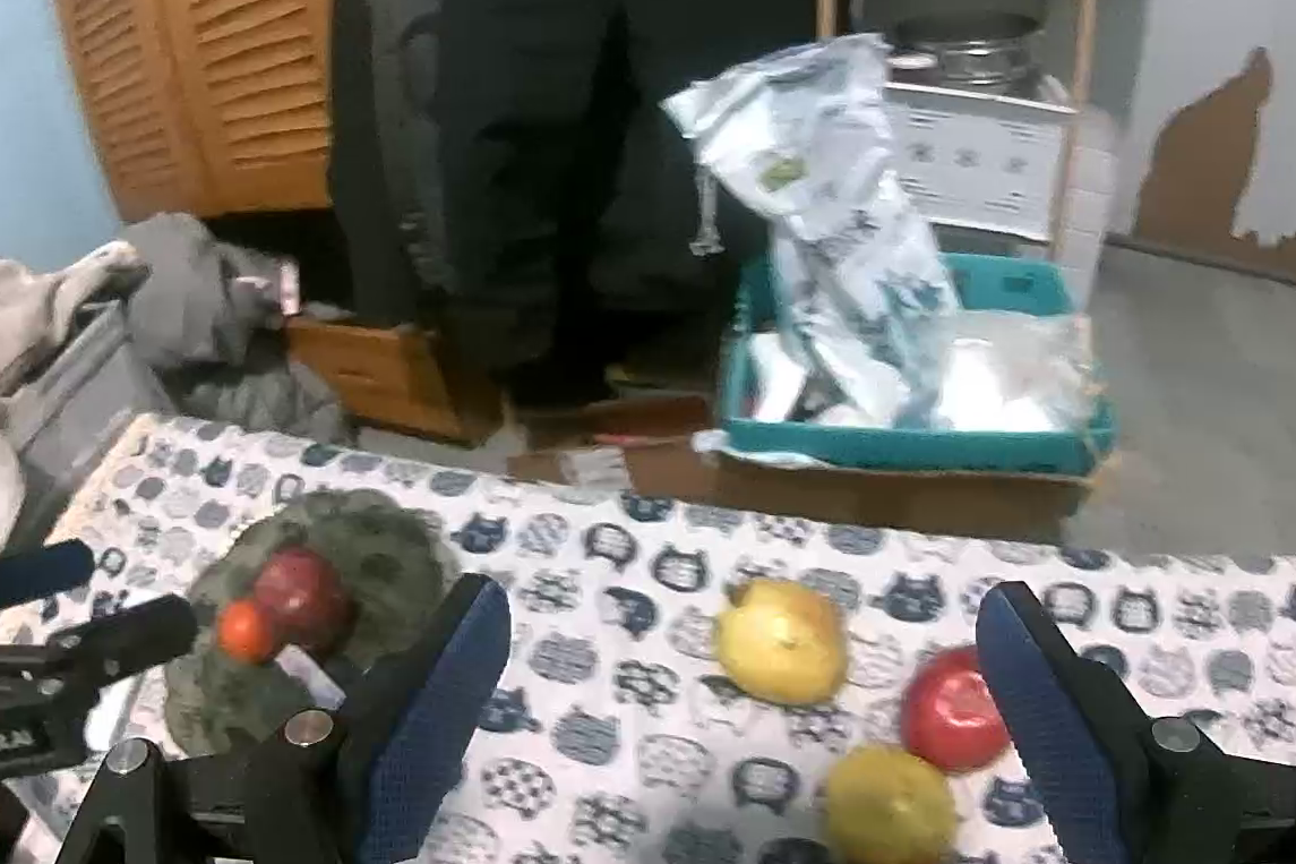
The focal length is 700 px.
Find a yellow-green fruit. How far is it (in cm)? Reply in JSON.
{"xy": [779, 642], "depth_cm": 35.6}
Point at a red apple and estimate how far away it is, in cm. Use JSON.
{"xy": [954, 729], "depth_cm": 32.5}
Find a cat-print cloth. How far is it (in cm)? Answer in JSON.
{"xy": [628, 795], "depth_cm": 34.1}
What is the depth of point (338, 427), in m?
1.020
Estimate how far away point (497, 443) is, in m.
1.066
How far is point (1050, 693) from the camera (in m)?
0.082
